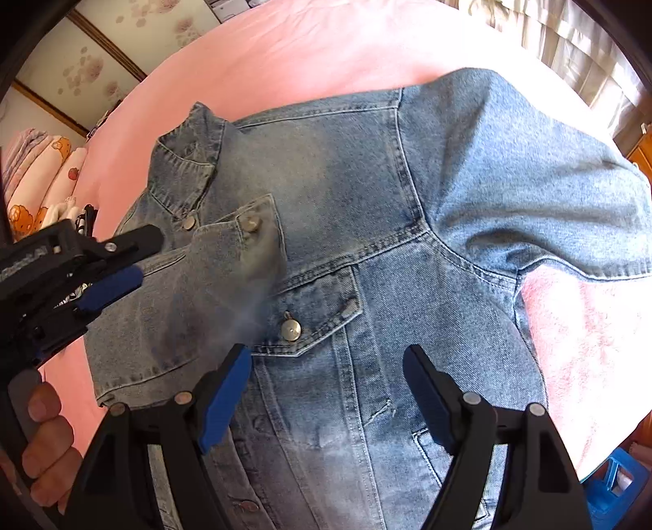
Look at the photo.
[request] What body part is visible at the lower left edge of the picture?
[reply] Fingers of a hand
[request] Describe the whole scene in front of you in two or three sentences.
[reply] A blue denim garment with metal buttons lies spread out on a pink, soft-looking surface. Black gripper parts with blue pads reach in from the bottom and left, and some fingers show at the lower left. Folded fabrics with orange cartoon prints, patterned panels and a sheer curtain are in the background.
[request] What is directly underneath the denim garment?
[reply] A pink, soft-looking fabric surface
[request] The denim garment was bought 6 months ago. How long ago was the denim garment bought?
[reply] 6 months ago
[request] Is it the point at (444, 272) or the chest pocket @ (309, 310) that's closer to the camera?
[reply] the point at (444, 272)
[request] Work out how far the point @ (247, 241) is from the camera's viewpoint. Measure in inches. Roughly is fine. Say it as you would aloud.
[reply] eight inches
